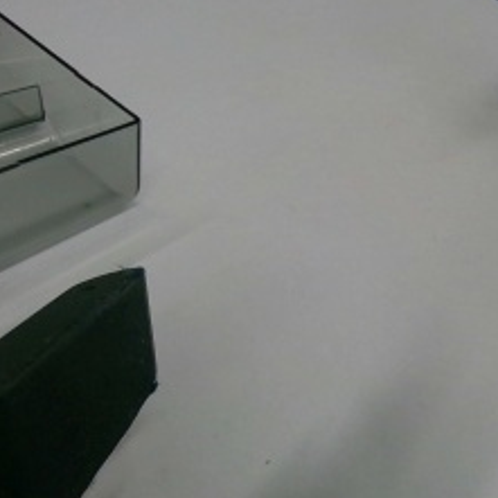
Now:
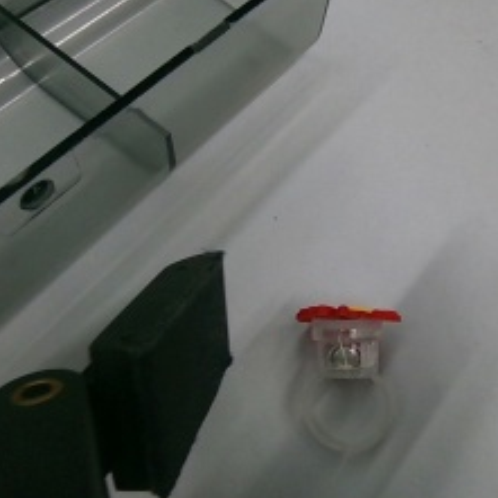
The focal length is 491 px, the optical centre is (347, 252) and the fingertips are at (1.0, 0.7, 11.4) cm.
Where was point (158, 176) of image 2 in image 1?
out of view
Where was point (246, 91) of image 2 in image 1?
[68, 221]
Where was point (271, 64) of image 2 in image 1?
[99, 205]
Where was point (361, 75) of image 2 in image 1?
[183, 221]
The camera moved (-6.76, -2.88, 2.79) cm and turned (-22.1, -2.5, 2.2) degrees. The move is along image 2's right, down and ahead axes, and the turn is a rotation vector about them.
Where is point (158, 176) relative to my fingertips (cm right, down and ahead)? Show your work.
In image 1: out of view, so can't triangulate
Depth ≈ 11.9 cm
Right of the camera = (x - centre x) * depth / focal length = (158 - 347) * 11.9 / 491 = -4.6 cm
Down from the camera = (y - centre y) * depth / focal length = (176 - 252) * 11.9 / 491 = -1.8 cm
From the fingertips = (right, down, depth) - fingertips = (-4.6, -1.8, 11.9) - (1.0, 0.7, 11.4) = (-5.6, -2.5, 0.5) cm
Between the fingers? no
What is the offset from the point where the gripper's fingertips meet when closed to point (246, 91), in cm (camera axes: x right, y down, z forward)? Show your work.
In image 1: (68, 221)
Lens distortion: small
With the camera's turn undone = (68, 221) rotated by (22.1, 2.5, -2.2) degrees = (65, 31)
Shift in x = 65 - 246 = -181 px
Pixels from centre = 65 - 347 = -282 px
Depth = (focal length * move right - pixels from centre * move ahead) / shift = (491 * (-6.76) - (-282) * 2.79) / (-181) = (-3319.16 - (-786.78)) / (-181) = -2532.38 / (-181) = 14.0 cm
Right of the camera = (x - centre x) * depth / focal length = (246 - 347) * 14.0 / 491 = -2.9 cm
Down from the camera = (y - centre y) * depth / focal length = (91 - 252) * 14.0 / 491 = -4.6 cm
From the fingertips = (right, down, depth) - fingertips = (-2.9, -4.6, 14.0) - (1.0, 0.7, 11.4) = (-3.9, -5.3, 2.6) cm
Between the fingers? no
